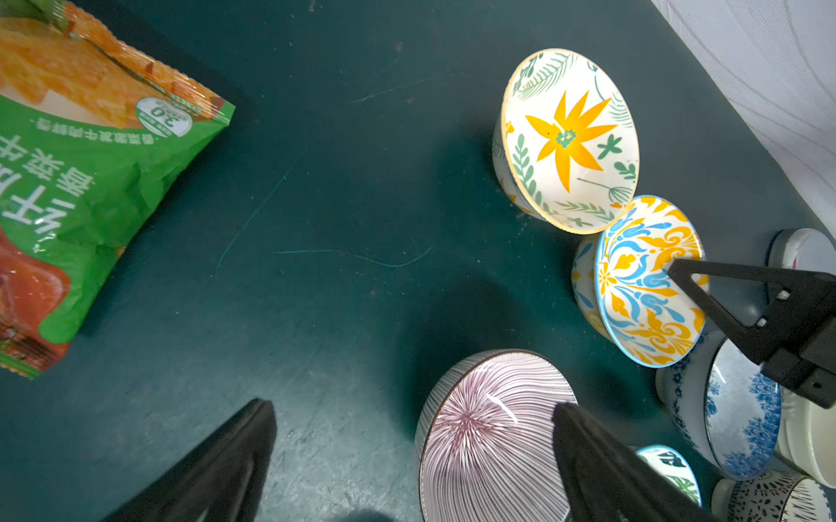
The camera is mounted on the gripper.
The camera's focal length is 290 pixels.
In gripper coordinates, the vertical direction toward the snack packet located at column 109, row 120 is up.
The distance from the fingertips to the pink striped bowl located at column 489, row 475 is 15cm.
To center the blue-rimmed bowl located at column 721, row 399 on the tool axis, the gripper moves 27cm to the right and 14cm down.
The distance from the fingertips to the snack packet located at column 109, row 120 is 17cm.
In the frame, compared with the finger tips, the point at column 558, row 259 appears higher.
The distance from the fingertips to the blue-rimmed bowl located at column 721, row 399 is 33cm.
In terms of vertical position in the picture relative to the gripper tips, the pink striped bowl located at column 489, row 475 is further down.
